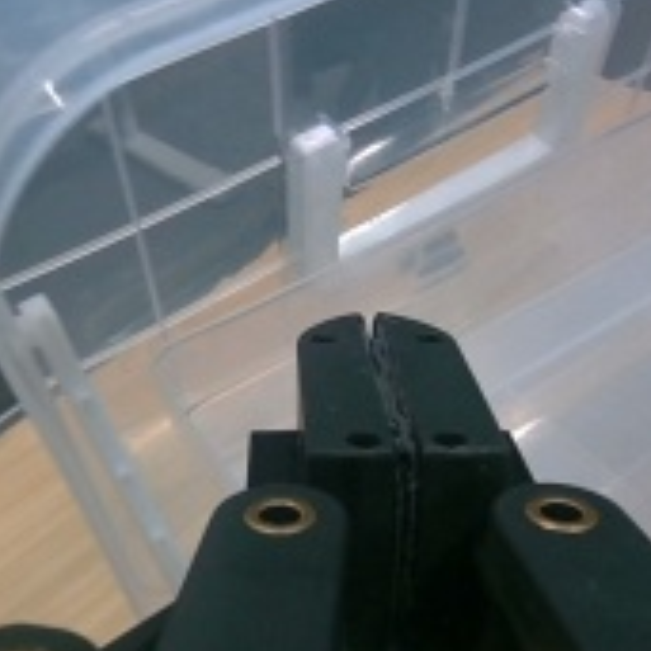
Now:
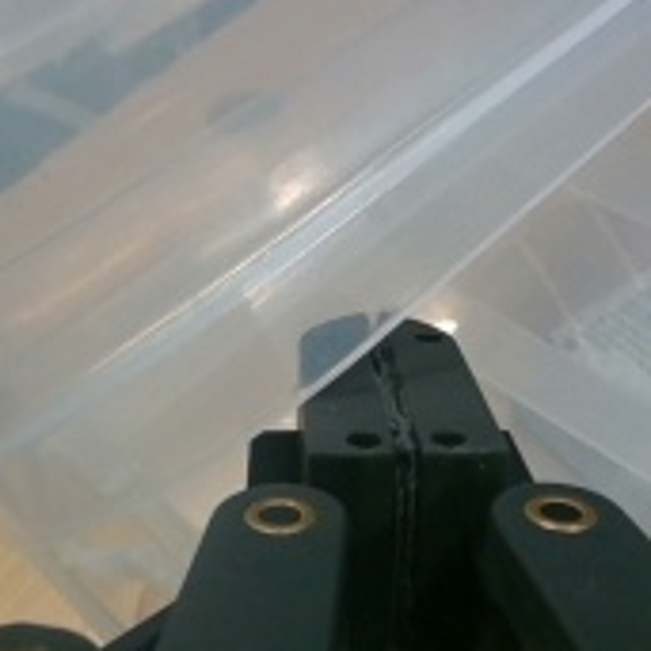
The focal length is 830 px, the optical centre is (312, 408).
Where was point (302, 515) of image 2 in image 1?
on the gripper
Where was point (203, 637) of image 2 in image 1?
on the gripper
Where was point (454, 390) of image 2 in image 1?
on the gripper
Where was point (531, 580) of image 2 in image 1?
on the gripper
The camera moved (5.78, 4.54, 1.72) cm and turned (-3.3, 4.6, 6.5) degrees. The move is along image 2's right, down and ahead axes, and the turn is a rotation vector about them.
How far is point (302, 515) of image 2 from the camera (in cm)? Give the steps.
Same point in image 1: it moves with the camera, so can't triangulate
Depth ≈ 8.0 cm
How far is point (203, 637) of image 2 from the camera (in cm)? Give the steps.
Same point in image 1: it moves with the camera, so can't triangulate
Depth ≈ 6.2 cm
